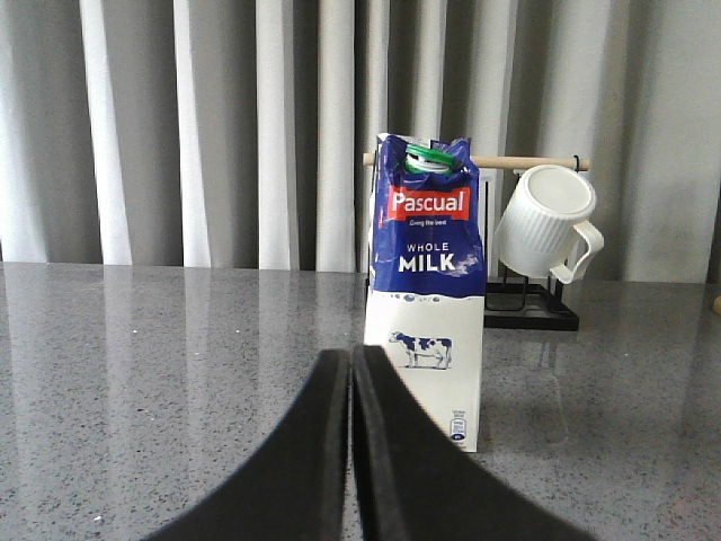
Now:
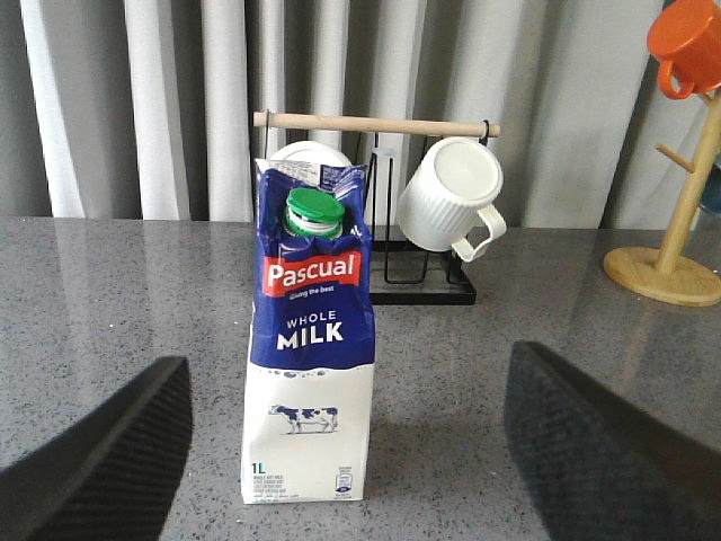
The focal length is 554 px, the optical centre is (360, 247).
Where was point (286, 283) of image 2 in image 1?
[407, 208]
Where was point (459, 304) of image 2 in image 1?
[561, 330]
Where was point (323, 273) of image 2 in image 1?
[437, 207]
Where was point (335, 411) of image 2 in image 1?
[449, 344]
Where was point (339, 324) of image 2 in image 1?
[451, 255]
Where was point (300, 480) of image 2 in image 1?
hidden
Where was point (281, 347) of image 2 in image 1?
[401, 269]
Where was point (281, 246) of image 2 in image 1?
[402, 179]
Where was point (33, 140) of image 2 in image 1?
[175, 203]
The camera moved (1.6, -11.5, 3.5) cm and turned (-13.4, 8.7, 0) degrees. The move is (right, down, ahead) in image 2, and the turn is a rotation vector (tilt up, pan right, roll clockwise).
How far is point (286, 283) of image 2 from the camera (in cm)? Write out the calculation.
Match in image 1: (407, 208)
Lens distortion: small
Corrected for the turn = (407, 208) rotated by (13.4, -8.7, 0) degrees = (323, 73)
Disparity in y = 73 - 283 = -210 px
Pixels from centre = 73 - 247 = -174 px
Depth = (focal length * move down - pixels from centre * move ahead) / disparity = (554 * (-11.5) - (-174) * 3.5) / (-210) = (-6371 - (-609)) / (-210) = -5762 / (-210) = 27.4 cm
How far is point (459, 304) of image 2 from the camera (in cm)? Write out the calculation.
Match in image 1: (561, 330)
Lens distortion: small
Corrected for the turn = (561, 330) rotated by (13.4, -8.7, 0) degrees = (469, 199)
Disparity in y = 199 - 304 = -105 px
Pixels from centre = 199 - 247 = -48 px
Depth = (focal length * move down - pixels from centre * move ahead) / disparity = (554 * (-11.5) - (-48) * 3.5) / (-105) = (-6371 - (-168)) / (-105) = -6203 / (-105) = 59.1 cm
